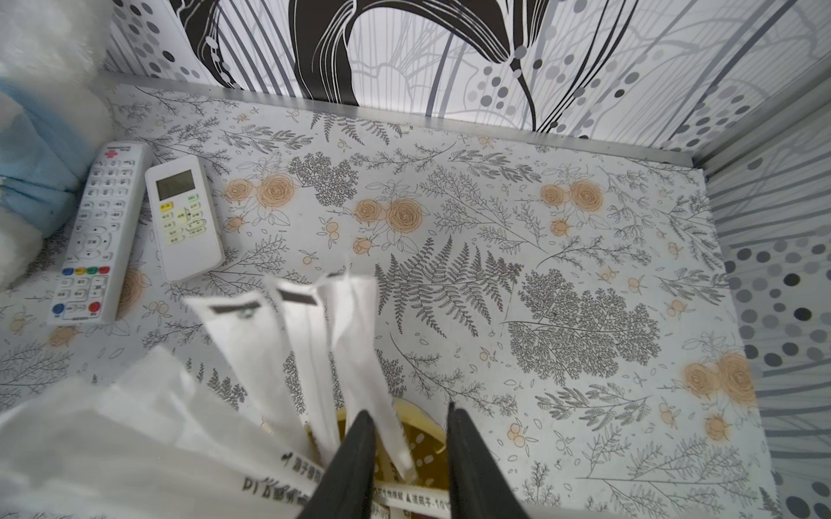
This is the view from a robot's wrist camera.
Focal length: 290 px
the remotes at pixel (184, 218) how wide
5.9 centimeters
